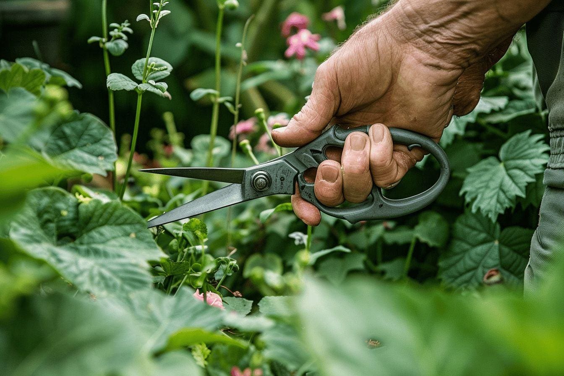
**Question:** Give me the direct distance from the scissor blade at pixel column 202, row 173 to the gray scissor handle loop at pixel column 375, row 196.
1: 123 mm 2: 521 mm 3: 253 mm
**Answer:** 1

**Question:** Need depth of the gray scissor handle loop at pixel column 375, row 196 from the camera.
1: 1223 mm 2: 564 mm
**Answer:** 2

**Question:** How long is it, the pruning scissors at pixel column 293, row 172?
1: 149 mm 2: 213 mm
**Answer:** 2

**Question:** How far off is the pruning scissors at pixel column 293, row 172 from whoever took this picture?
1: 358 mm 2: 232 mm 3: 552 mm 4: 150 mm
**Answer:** 3

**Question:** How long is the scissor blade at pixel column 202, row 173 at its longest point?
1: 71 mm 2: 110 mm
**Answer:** 1

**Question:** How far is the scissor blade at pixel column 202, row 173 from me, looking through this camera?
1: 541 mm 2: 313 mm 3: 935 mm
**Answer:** 1

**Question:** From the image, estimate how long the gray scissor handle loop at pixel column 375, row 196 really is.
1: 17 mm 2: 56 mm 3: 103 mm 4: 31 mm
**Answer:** 3

